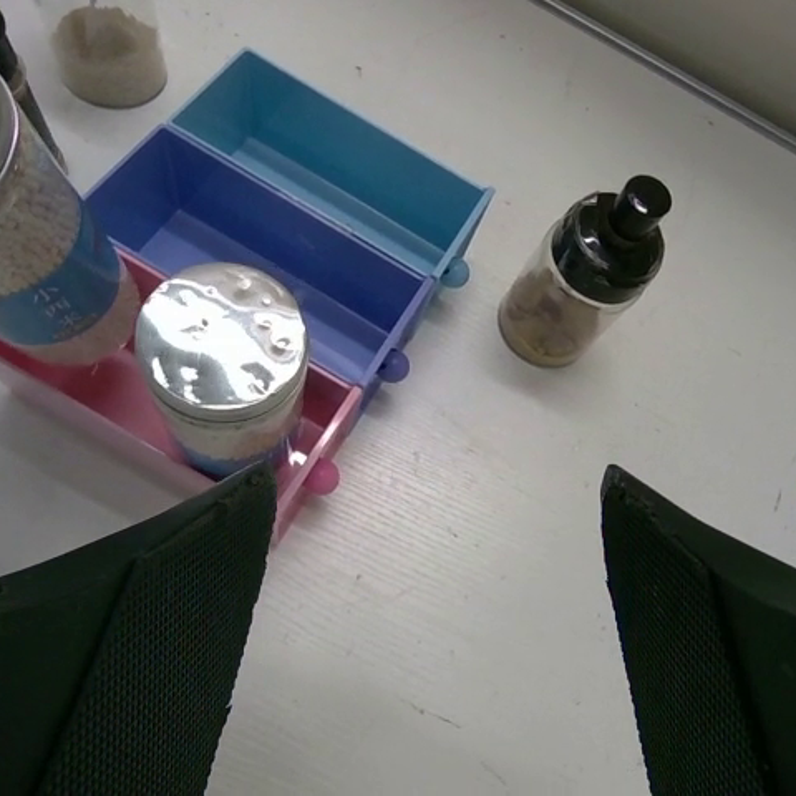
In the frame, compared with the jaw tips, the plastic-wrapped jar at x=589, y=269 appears higher.
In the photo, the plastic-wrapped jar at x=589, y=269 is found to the right of the gripper.
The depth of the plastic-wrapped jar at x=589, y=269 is 34 cm.
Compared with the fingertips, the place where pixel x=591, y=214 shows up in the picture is higher.
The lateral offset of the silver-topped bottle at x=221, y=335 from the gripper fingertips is 8 cm left.
